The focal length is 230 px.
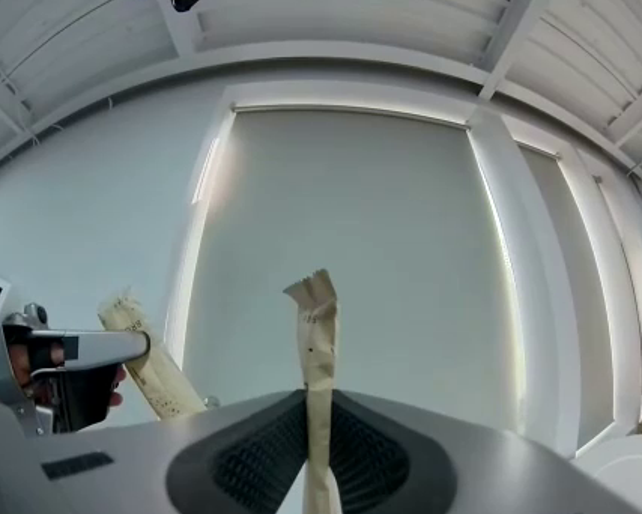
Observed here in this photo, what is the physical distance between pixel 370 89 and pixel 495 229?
1.08 meters

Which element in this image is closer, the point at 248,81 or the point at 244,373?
the point at 244,373

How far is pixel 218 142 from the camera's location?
1.13m

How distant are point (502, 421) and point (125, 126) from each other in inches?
104.20

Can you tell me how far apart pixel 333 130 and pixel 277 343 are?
118.0cm

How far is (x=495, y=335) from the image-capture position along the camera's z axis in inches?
34.30

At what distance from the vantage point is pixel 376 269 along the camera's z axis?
0.96m

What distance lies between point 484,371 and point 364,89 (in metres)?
1.64

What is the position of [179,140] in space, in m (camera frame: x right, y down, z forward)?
(-0.728, -0.617, 1.001)

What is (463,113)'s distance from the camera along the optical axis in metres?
1.27

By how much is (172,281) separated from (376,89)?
4.936ft

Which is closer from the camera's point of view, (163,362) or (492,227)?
(163,362)

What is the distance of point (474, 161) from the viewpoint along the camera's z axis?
123.9 cm

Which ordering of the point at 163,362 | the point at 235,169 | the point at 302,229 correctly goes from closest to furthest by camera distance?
the point at 163,362 < the point at 302,229 < the point at 235,169

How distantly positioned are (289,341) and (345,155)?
974mm

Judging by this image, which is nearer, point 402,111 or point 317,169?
point 317,169

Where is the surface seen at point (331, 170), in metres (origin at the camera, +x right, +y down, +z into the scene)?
(0.055, -0.445, 1.131)

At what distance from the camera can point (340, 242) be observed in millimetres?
992

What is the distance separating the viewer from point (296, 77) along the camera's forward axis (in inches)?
46.30

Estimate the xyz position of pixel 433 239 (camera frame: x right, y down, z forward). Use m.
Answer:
(0.538, -0.087, 1.023)

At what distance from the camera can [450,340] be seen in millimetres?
862

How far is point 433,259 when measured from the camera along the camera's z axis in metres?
0.99

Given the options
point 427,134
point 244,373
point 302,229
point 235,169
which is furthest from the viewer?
point 427,134
